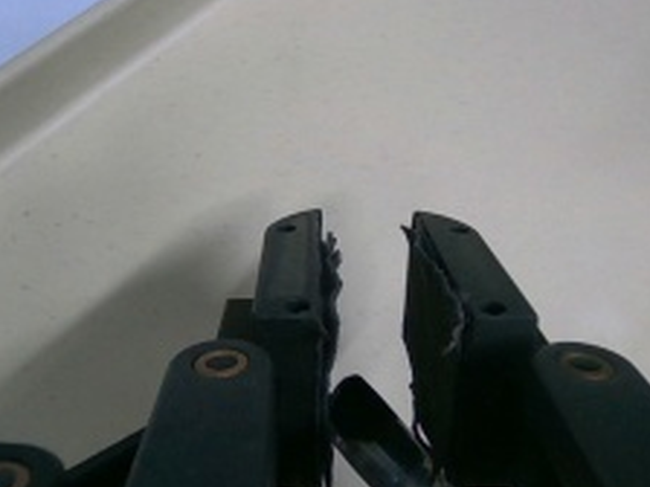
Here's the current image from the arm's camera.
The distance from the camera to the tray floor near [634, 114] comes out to eighteen centimetres.
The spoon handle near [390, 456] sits eight centimetres from the camera.
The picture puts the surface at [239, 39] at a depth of fourteen centimetres.
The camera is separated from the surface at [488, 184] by fifteen centimetres.
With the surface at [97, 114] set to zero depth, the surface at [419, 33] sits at four centimetres.
